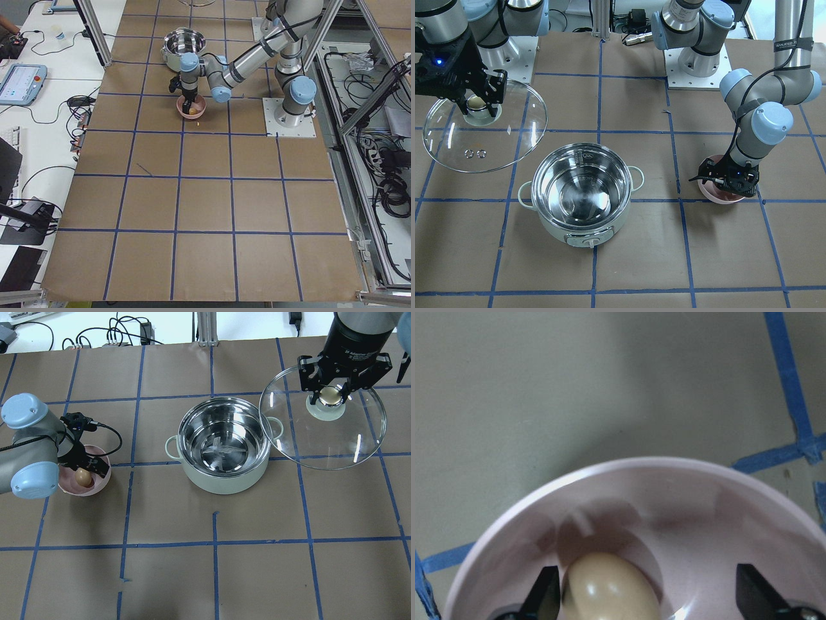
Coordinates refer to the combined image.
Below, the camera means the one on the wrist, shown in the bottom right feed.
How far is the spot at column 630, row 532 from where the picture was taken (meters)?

0.164 meters.

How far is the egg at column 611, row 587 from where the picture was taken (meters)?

0.139 meters.

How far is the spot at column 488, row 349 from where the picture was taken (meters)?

0.159 meters.

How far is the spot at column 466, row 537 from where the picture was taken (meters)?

0.172 meters.

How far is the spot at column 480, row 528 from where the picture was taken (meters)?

0.171 meters.

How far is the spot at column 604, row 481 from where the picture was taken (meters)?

0.158 meters.

